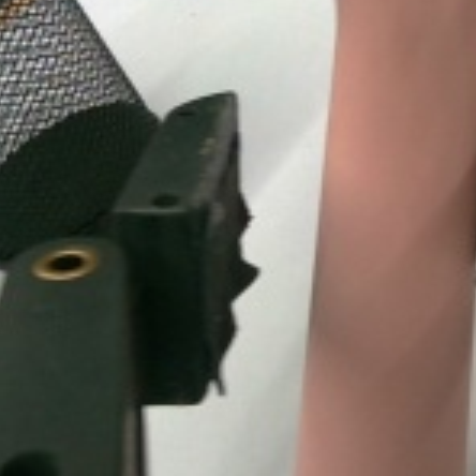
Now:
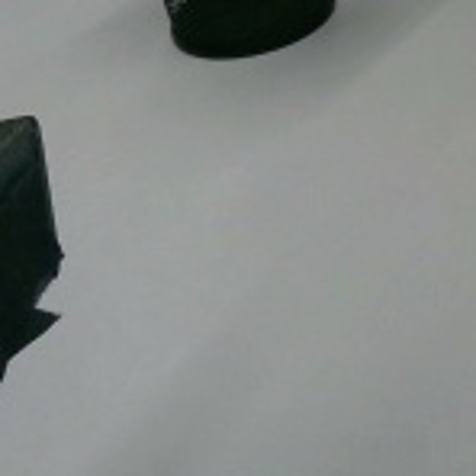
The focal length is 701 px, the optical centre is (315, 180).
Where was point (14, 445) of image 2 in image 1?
out of view
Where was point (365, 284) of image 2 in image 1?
out of view
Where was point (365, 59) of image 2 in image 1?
hidden
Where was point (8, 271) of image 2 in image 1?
on the gripper
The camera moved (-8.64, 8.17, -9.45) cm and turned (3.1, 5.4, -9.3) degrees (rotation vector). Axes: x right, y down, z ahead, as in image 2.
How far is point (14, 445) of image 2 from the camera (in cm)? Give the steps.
Match in image 1: out of view, so can't triangulate
Estimated depth ≈ 18.1 cm
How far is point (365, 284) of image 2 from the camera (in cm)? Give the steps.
Match in image 1: out of view, so can't triangulate
Estimated depth ≈ 20.2 cm
